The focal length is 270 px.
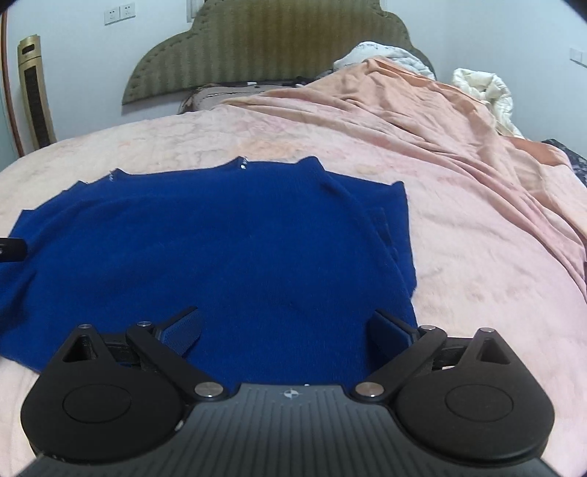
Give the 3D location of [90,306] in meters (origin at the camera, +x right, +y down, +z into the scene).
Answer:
(-0.137, 0.042, 0.146)

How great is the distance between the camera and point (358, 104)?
1.724ft

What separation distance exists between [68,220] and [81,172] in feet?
0.64

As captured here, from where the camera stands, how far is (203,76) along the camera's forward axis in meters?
1.15

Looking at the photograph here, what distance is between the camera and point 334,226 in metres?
0.21

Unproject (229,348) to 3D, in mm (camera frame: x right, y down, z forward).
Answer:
(-32, 55, 136)

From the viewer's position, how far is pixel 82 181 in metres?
0.30

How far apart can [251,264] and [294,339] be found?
5.9cm

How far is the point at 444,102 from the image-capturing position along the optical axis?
49.1cm

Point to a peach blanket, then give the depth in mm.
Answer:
[440,128], 458 mm

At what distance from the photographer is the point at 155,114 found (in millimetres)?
1204

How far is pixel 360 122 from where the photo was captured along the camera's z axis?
423 mm

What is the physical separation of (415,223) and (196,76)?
1.37m

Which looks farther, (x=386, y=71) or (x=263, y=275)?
(x=386, y=71)

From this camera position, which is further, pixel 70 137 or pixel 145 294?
pixel 70 137

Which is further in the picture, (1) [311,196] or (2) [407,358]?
(1) [311,196]

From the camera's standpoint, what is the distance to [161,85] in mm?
1097

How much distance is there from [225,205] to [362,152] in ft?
0.73
